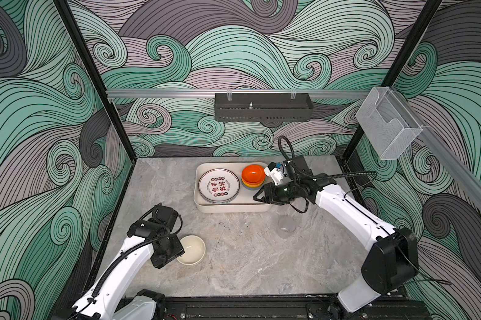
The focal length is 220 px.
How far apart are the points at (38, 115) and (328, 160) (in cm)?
128.8
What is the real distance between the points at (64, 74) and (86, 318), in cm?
77.6
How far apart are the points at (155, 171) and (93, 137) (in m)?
0.34
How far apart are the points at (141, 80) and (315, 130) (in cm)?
86.2
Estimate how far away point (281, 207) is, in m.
1.05
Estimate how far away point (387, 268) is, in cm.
43.7
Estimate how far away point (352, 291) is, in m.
0.59
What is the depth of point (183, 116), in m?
1.10
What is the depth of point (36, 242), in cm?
65.8
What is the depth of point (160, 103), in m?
1.05
